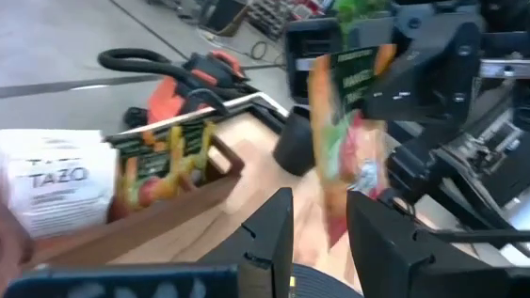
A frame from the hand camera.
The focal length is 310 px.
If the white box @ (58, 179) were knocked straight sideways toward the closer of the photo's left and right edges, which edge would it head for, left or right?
Left
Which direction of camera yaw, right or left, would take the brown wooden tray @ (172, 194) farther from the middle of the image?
Right
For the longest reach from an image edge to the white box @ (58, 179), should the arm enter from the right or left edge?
Right
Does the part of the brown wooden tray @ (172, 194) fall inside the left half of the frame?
Yes
